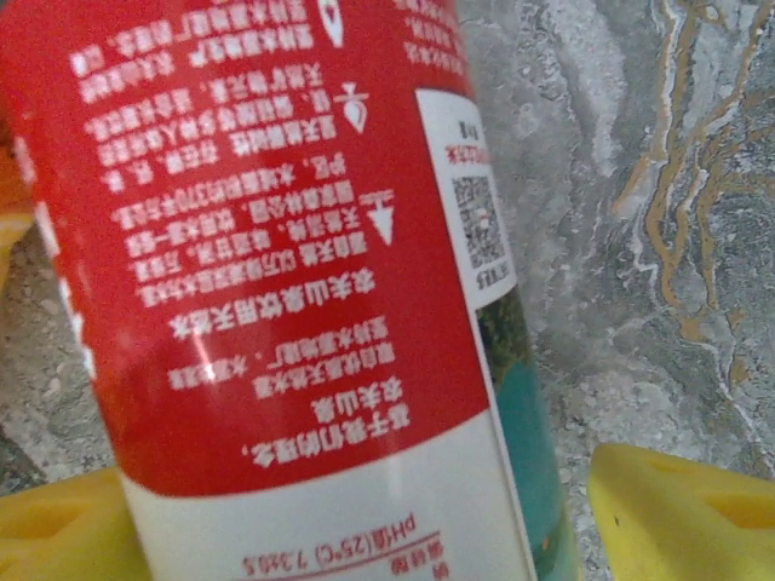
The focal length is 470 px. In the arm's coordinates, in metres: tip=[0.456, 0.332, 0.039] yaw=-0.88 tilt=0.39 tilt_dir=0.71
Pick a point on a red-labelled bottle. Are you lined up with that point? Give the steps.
Red-labelled bottle: at (279, 266)
Where the gripper would land: (394, 438)
Offset right in the picture ≈ -0.011 m
Offset up in the picture ≈ 0.040 m
Picture right, in the arm's axes = (cos(yaw), sin(yaw)) = (cos(-0.88), sin(-0.88)) = (0.637, -0.771)
Picture up, in the arm's axes = (-sin(yaw), cos(yaw)) = (0.771, 0.637)
Move = offset right × picture right + offset up × picture up = -0.011 × (0.637, -0.771) + 0.040 × (0.771, 0.637) = (0.024, 0.034) m
Goal = tip + move = (0.456, 0.332) + (0.024, 0.034) = (0.480, 0.366) m
Length of the move = √(0.024² + 0.034²) = 0.042 m
Lined up (within 0.02 m)? 0.042 ≥ 0.02, so no
